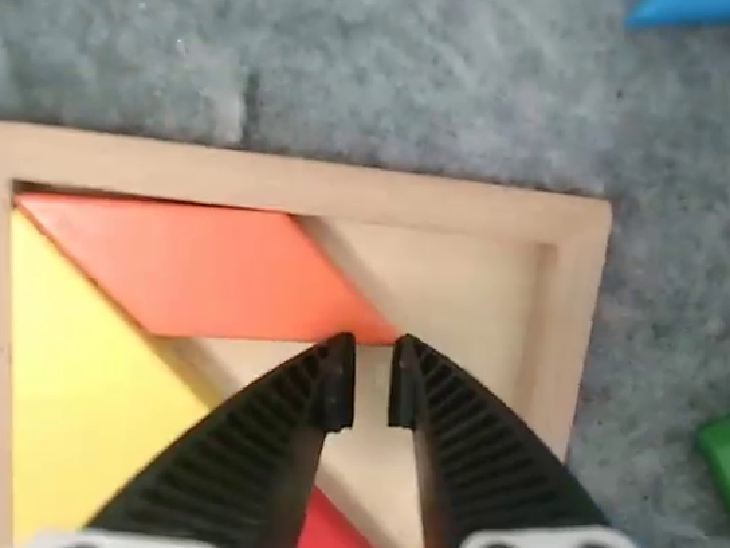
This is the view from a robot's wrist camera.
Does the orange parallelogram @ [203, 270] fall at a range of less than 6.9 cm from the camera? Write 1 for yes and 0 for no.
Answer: 0
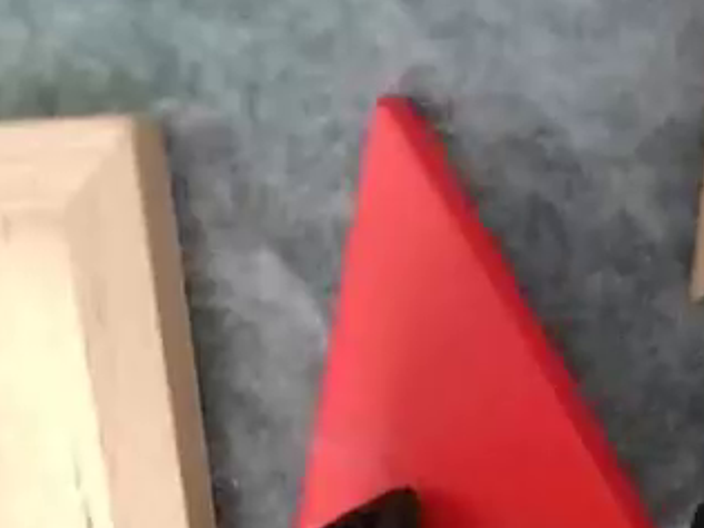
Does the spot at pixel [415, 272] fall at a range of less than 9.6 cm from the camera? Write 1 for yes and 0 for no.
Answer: 0
